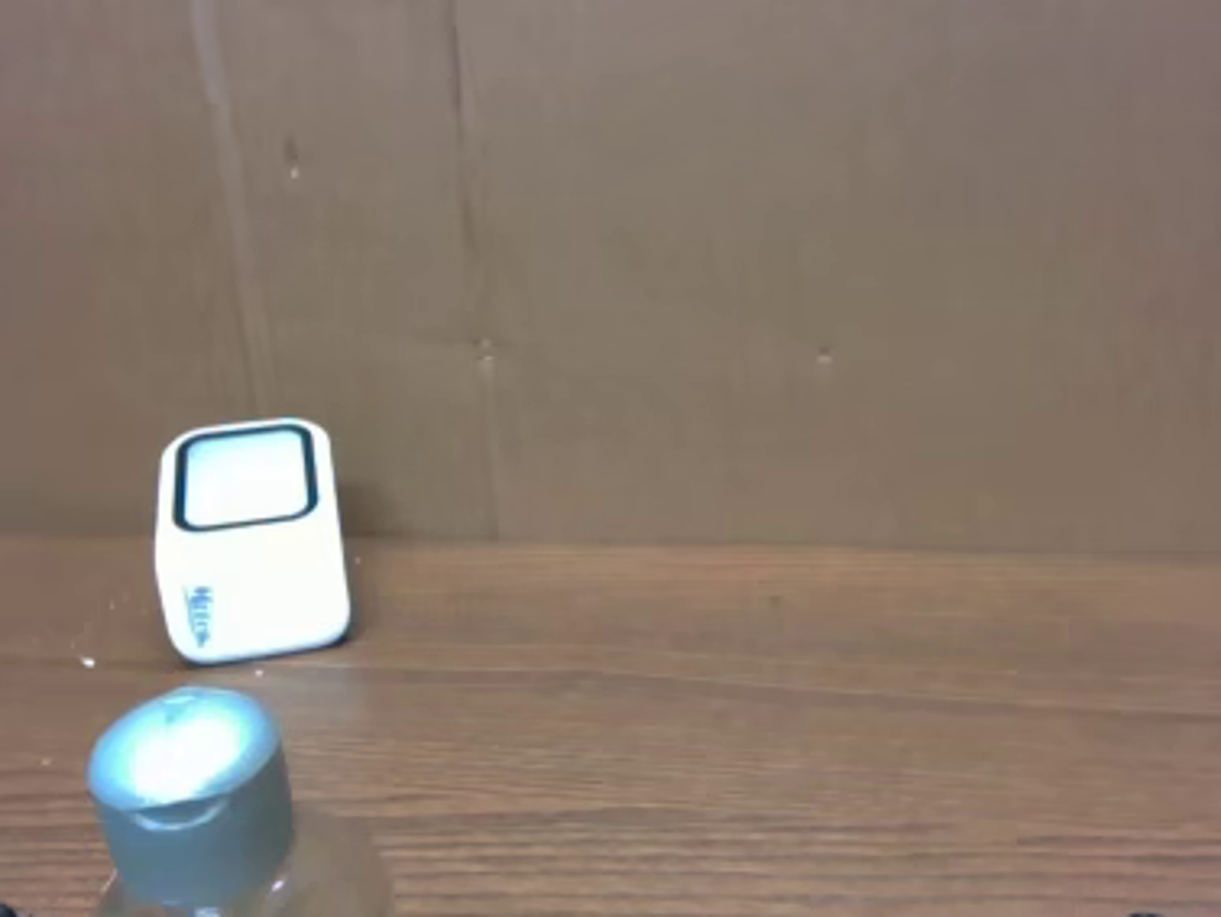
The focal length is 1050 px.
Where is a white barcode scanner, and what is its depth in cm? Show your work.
Position in the image: (254, 584)
Opposite edges: (157, 552), (337, 528)
Span in the image = sqrt((337 - 157)^2 + (552 - 528)^2) = 182 px
Real span ≈ 8.6 cm
Depth = focal length * real span / span in the image = 1050 * 8.6 / 182 = 49.6 cm
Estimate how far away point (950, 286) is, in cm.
54.9
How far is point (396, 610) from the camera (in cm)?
57.2
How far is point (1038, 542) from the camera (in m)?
0.600
